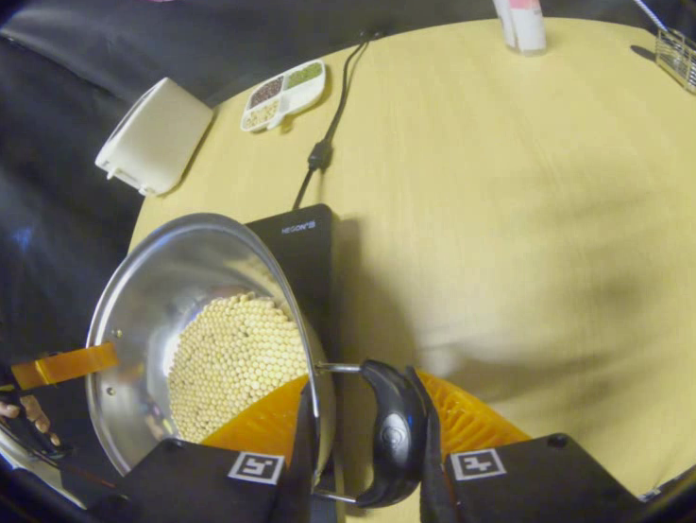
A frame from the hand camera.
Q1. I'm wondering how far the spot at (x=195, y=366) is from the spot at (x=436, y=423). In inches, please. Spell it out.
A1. Nine inches

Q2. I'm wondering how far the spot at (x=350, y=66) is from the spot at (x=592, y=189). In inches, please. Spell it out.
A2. Seventeen inches

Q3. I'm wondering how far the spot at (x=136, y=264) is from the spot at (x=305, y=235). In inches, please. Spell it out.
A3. Six inches

